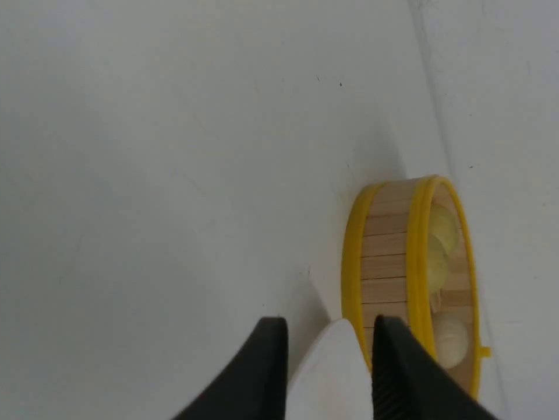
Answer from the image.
> Of point (477,359) and point (226,360), which one is farther from the camera?
(A) point (226,360)
(B) point (477,359)
B
> Of point (290,75) and point (548,392), which one is farther from the camera?
(A) point (548,392)
(B) point (290,75)
A
> Of point (459,369) and point (425,221), which one is farther from the camera?
(A) point (425,221)
(B) point (459,369)
B
> What distance is there between point (533,281) and point (477,359)?
(A) 64mm
(B) 121mm
(C) 430mm
(D) 228mm
C
> Give the depth of point (533,281) relative to the camera.
(A) 308mm
(B) 526mm
(C) 896mm
C
